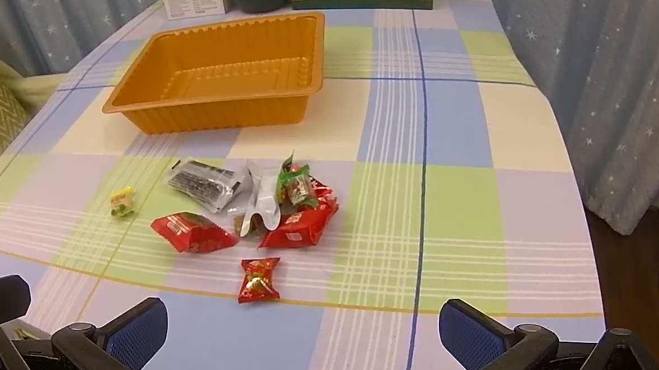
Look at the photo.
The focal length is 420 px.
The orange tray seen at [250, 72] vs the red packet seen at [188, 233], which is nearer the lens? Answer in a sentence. Depth-wise, of the orange tray seen at [250, 72] and the red packet seen at [188, 233], the nearer is the red packet.
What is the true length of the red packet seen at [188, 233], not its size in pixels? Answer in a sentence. The estimate for the length of the red packet seen at [188, 233] is 0.073 m.
